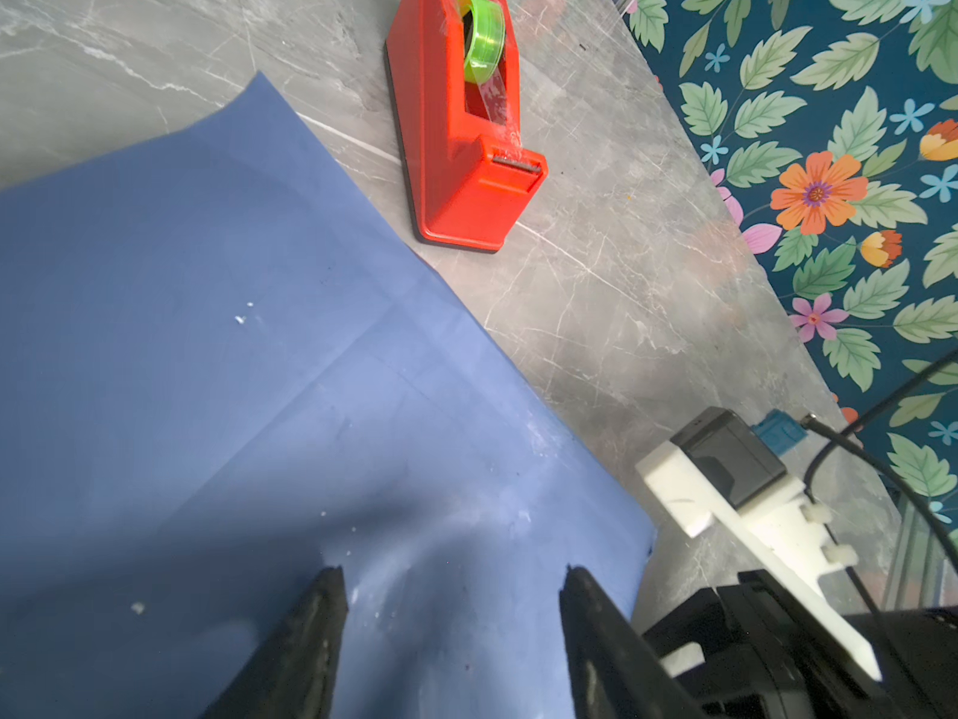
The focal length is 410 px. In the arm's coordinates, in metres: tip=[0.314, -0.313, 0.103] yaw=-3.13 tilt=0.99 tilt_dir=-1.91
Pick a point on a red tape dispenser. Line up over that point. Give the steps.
Red tape dispenser: at (453, 57)
Where the gripper would land: (404, 590)
Gap right in the picture ≈ 0.014 m
Gap up in the picture ≈ 0.239 m
Picture right, in the arm's axes = (cos(yaw), sin(yaw)) = (cos(-3.13), sin(-3.13)) = (-1.000, -0.012)
Picture up, in the arm's axes = (-sin(yaw), cos(yaw)) = (0.012, -1.000)
Move = gap right × picture right + gap up × picture up = 0.014 × (-1.000, -0.012) + 0.239 × (0.012, -1.000) = (-0.011, -0.239) m
New position = tip + move = (0.314, -0.313) + (-0.011, -0.239) = (0.303, -0.552) m
Length of the move = √((-0.011)² + (-0.239)²) = 0.239 m
Lined up already (within 0.02 m)? 0.239 ≥ 0.02, so no
